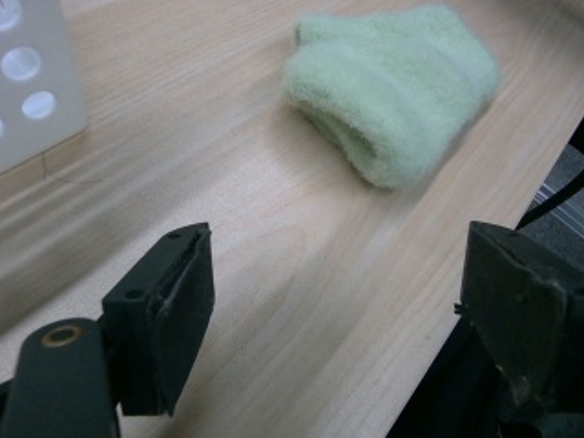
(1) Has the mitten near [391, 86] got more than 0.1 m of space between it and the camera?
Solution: Yes.
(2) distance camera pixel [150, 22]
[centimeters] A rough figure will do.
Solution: 17 cm.
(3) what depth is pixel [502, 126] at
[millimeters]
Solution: 195 mm.
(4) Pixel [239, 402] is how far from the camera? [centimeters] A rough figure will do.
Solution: 11 cm.
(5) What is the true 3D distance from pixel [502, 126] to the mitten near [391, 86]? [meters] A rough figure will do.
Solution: 0.08 m.
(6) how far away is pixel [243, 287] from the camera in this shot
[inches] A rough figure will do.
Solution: 5 in.
